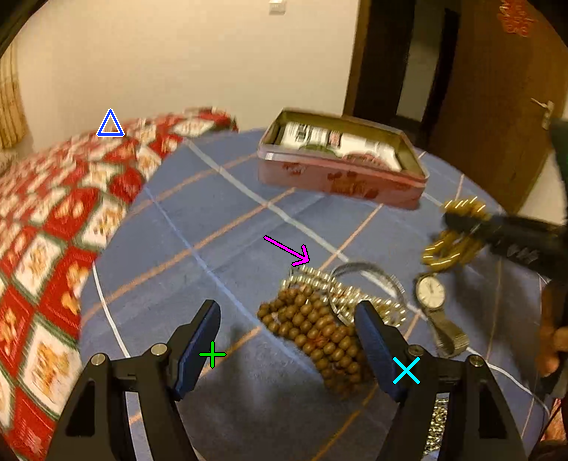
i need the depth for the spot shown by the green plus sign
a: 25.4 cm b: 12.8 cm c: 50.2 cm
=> b
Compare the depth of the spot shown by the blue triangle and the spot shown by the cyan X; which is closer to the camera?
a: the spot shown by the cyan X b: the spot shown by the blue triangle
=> a
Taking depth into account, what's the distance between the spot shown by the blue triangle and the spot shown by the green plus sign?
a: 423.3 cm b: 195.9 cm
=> b
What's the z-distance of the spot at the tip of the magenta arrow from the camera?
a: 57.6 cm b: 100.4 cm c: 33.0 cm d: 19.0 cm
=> d
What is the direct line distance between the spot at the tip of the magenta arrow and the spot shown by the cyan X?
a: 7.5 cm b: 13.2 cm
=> b
